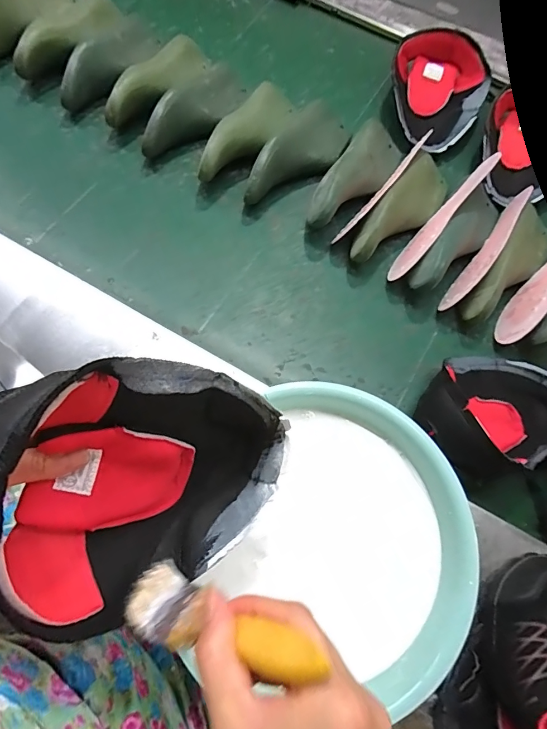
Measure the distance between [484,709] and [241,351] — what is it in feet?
1.68

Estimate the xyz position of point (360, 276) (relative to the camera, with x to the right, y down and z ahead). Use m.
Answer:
(0.141, -0.142, 0.679)

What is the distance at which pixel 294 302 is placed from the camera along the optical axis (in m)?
0.65

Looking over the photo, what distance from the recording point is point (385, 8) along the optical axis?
34.27 inches

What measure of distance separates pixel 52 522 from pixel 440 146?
2.660 feet

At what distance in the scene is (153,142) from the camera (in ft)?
2.27

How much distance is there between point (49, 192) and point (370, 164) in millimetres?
537

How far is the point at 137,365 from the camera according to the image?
0.24 meters

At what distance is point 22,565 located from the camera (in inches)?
9.98

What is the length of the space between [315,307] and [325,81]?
1.608 feet

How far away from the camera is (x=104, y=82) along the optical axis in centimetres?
75.9

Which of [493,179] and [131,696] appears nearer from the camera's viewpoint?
[131,696]

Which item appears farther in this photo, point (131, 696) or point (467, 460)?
point (467, 460)

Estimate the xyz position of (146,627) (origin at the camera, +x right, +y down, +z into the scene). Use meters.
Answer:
(-0.075, 0.156, 0.249)

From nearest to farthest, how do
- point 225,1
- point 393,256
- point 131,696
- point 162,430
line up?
point 162,430 → point 131,696 → point 393,256 → point 225,1

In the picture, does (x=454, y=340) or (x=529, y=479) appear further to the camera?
(x=454, y=340)

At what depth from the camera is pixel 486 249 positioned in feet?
2.14

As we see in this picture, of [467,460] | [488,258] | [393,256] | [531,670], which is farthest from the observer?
[393,256]

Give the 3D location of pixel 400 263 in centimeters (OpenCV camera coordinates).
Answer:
(20.1, -16.1, 66.6)

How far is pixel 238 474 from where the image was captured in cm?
36.1

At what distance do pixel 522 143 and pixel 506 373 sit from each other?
0.46 metres

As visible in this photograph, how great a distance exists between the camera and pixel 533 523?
0.56 metres

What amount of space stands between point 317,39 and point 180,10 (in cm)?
32.4
